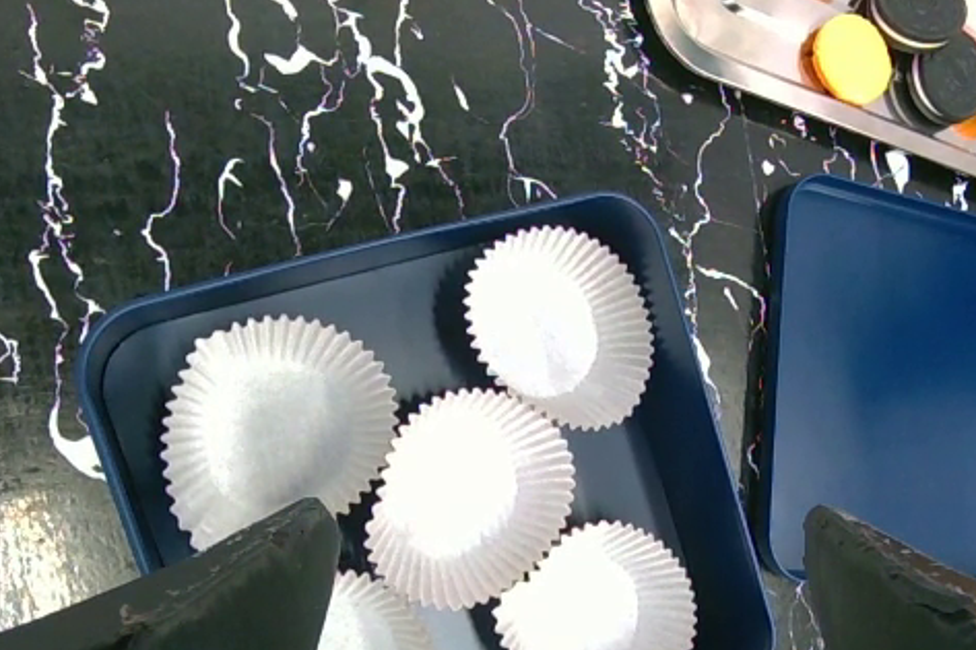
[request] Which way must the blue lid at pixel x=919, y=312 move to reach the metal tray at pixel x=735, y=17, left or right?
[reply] left
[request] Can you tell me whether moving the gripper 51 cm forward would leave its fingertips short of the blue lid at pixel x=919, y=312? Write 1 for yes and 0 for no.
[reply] 0
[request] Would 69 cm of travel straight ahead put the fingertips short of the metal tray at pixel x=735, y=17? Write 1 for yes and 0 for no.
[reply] 0
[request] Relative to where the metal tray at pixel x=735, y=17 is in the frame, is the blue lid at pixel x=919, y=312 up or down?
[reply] down
